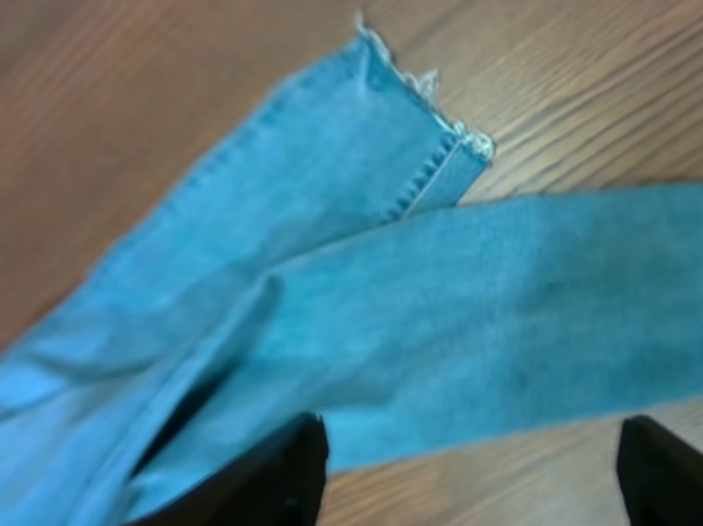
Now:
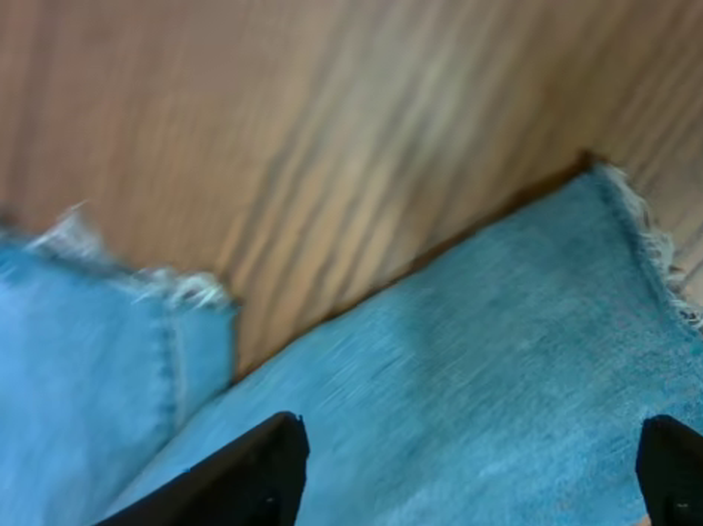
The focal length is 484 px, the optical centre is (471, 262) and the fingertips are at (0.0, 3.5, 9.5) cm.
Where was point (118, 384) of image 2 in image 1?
[387, 173]
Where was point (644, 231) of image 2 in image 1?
out of view
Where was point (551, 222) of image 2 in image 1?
[691, 197]
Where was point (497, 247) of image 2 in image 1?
[657, 197]
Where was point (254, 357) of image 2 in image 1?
[476, 198]
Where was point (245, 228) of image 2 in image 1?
[523, 124]
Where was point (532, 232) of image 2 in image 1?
[679, 198]
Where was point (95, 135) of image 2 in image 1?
[478, 40]
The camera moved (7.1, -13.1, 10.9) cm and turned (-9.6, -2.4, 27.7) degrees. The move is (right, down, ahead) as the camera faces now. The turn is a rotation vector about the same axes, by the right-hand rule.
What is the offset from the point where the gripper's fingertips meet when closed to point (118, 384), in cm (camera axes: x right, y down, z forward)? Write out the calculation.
Same point in image 1: (387, 173)
Lens distortion: small
Without the rotation = (387, 173) rotated by (9.6, 2.4, -27.7) degrees = (352, 137)
Disparity in y = 137 - 384 = -247 px
Pixels from centre = 137 - 262 = -125 px
Depth = (focal length * move down - pixels from centre * move ahead) / disparity = (484 * (-13.1) - (-125) * 10.9) / (-247) = (-6340.4 - (-1362.5)) / (-247) = -4977.9 / (-247) = 20.2 cm
Right of the camera ~ -14.9 cm
Down from the camera ~ 5.1 cm
Offset = (right, down, depth) - fingertips = (-14.9, 5.1, 20.2) - (0.0, 3.5, 9.5) = (-14.9, 1.6, 10.7) cm
Between the fingers? no
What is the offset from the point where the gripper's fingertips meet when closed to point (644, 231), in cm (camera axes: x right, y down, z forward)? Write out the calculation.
Same point in image 1: out of view, so can't triangulate
Depth ~ 15.9 cm
Right of the camera = (x - centre x) * depth / focal length = (644 - 471) * 15.9 / 484 = 5.7 cm
Down from the camera = (y - centre y) * depth / focal length = (231 - 262) * 15.9 / 484 = -1.0 cm
Offset = (right, down, depth) - fingertips = (5.7, -1.0, 15.9) - (0.0, 3.5, 9.5) = (5.7, -4.5, 6.4) cm
Between the fingers? no
